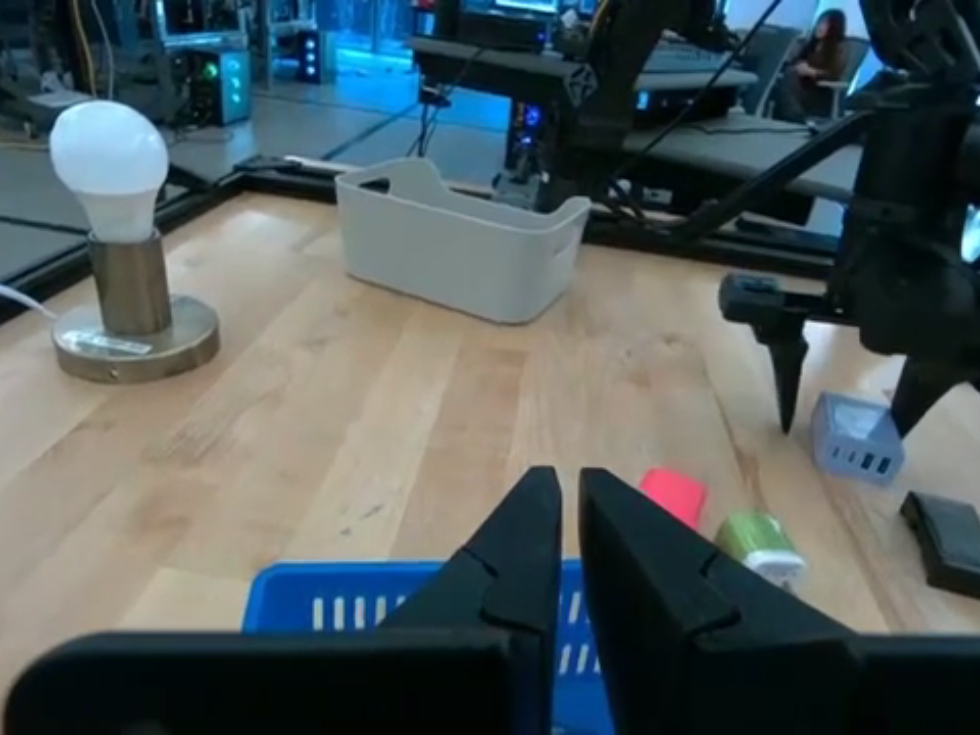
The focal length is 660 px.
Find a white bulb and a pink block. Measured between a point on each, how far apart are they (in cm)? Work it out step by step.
White bulb: pixel (107, 143), depth ≈ 35.9 cm
Pink block: pixel (684, 491), depth ≈ 32.6 cm
Offset across the image ≈ 35.8 cm
Depth offset = 35.9 - 32.6 = 3.3 cm
Total distance = sqrt(offset across the image^2 + depth offset^2) = sqrt(35.8^2 + 3.3^2) = 36.0 cm
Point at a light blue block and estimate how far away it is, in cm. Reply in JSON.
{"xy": [856, 435], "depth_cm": 40.2}
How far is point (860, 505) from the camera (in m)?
0.389
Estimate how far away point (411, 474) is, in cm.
36.3
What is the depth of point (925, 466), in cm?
43.4
